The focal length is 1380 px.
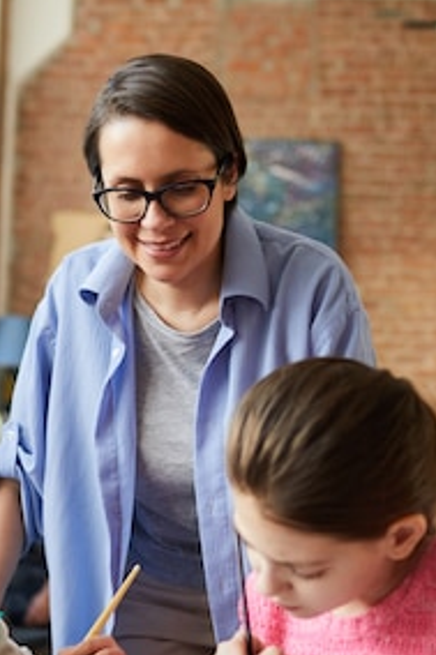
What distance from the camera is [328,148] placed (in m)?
7.55

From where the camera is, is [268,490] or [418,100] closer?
[268,490]

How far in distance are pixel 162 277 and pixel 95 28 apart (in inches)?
238

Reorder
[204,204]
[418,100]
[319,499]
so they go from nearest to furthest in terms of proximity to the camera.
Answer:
[319,499]
[204,204]
[418,100]

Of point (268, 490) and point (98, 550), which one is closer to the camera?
point (268, 490)

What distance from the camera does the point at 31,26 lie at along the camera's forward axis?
7.70 meters

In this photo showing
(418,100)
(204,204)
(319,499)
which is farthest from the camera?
(418,100)

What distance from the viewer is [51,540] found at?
6.62ft

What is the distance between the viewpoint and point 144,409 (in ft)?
6.60

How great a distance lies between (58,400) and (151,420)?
147 millimetres

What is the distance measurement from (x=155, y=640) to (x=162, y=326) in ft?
1.49

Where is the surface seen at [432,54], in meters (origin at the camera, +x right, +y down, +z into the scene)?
(1.16, -1.48, 7.66)

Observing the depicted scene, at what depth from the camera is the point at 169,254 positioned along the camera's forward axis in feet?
6.11

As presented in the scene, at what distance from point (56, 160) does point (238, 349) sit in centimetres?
593

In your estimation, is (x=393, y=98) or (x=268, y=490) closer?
(x=268, y=490)

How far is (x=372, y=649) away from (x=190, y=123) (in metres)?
0.74

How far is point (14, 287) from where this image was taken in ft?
25.2

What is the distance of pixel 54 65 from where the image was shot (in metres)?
7.73

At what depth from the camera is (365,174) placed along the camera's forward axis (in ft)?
24.9

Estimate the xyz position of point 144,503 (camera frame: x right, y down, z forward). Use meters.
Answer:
(-0.11, 0.26, 2.01)

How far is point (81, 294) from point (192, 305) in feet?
0.53

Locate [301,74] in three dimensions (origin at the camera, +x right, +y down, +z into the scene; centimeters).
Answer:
(45, -138, 766)

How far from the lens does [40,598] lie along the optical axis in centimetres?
408
